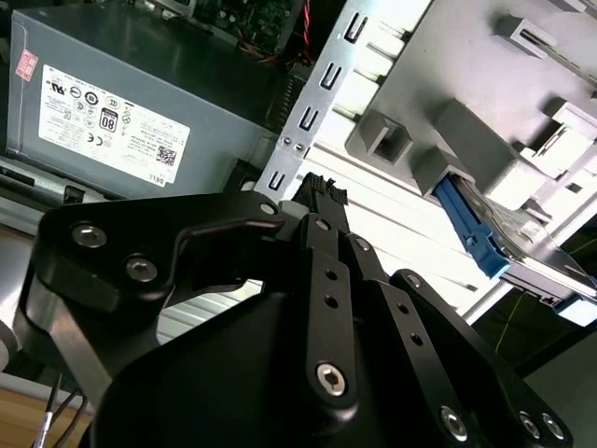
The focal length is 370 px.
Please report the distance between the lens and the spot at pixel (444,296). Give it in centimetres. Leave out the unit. 46.6
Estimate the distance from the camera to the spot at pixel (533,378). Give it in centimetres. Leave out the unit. 174.3
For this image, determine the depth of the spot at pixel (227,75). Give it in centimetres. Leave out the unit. 23.9
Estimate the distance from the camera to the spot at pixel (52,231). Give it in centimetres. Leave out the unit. 6.9
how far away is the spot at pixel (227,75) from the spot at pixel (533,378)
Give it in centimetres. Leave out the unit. 208.6
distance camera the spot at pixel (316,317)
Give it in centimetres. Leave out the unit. 7.6
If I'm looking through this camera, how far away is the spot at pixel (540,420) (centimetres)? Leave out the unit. 8.0
